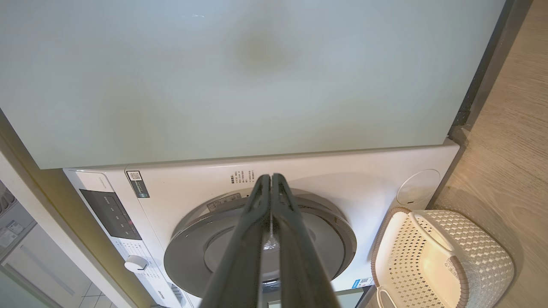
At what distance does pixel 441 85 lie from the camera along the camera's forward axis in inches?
14.23

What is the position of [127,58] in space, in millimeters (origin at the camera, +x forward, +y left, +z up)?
(275, 194, 129)

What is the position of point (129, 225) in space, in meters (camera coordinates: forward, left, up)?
(0.435, 0.302, -0.152)

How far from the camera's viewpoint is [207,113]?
0.331 meters

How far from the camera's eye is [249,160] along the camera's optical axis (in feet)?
1.273

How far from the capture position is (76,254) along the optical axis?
0.409 metres

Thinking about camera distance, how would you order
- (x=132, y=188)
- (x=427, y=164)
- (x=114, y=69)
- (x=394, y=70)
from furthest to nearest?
(x=427, y=164), (x=132, y=188), (x=394, y=70), (x=114, y=69)

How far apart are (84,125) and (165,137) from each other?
116 millimetres

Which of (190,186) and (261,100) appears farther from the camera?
(190,186)

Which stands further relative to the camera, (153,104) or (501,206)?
(501,206)

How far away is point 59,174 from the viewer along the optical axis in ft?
1.212

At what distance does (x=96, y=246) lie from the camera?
439 mm

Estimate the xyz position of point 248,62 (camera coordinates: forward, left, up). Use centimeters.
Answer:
(30.2, 3.4, 13.3)

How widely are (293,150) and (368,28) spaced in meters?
0.224

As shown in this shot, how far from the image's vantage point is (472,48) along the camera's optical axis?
334 millimetres

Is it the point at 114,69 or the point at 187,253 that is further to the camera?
the point at 187,253

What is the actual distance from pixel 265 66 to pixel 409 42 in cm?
22.9

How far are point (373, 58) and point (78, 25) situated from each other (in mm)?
406

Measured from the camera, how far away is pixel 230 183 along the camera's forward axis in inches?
16.06

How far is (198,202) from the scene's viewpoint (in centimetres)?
42.2

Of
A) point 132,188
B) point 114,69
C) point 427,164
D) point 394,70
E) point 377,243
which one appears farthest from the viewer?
point 377,243

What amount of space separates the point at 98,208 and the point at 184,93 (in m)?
0.310
